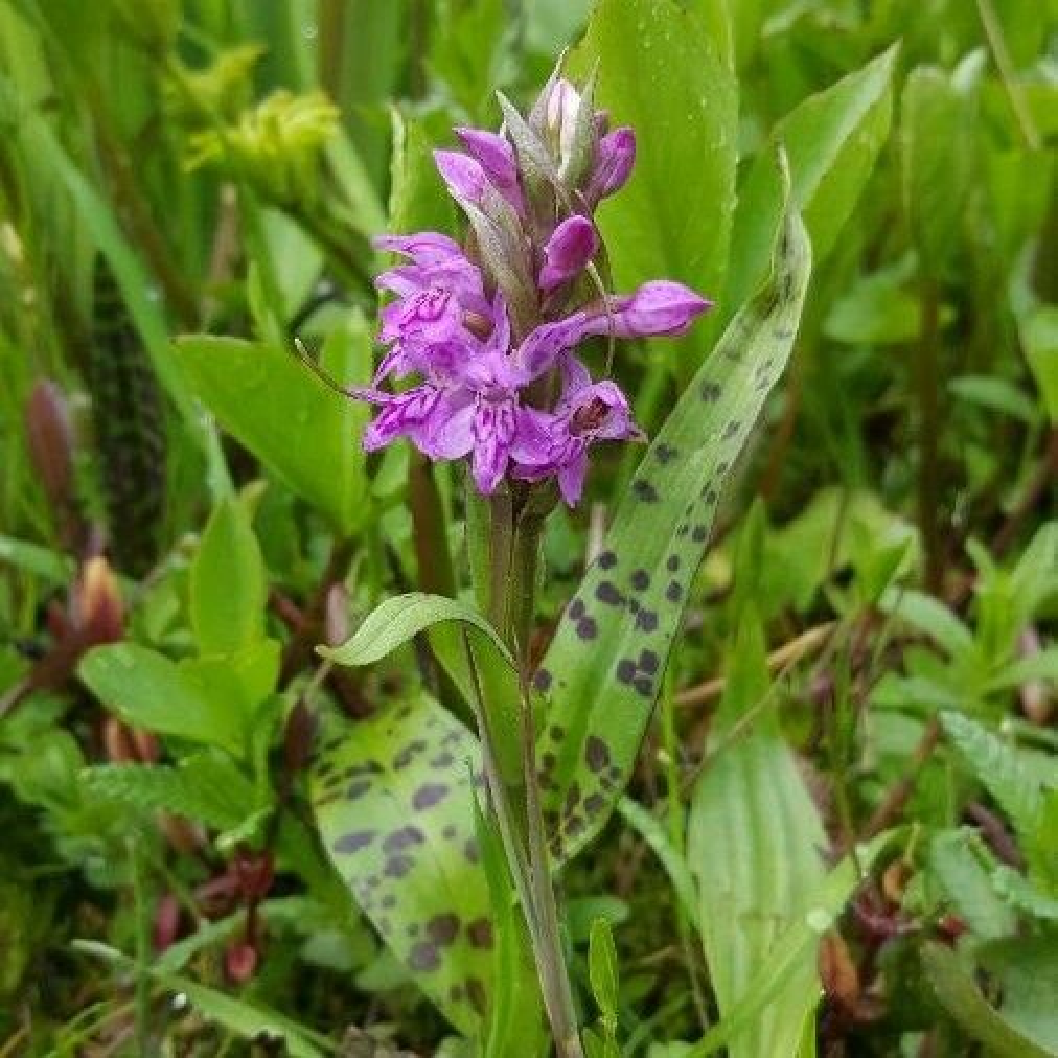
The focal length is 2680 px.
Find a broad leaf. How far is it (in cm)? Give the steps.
Pixel: (655, 559)
Endpoints: (555, 847), (799, 220)
Span in the image = √((799 − 555)² + (847 − 220)²) = 673 px
Real span ≈ 9.3 cm
Distance = focal length × real span / span in the image = 2680 × 9.3 / 673 = 37.0 cm
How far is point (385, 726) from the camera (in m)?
0.412
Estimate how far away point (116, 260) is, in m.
0.489
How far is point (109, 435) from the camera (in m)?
0.496
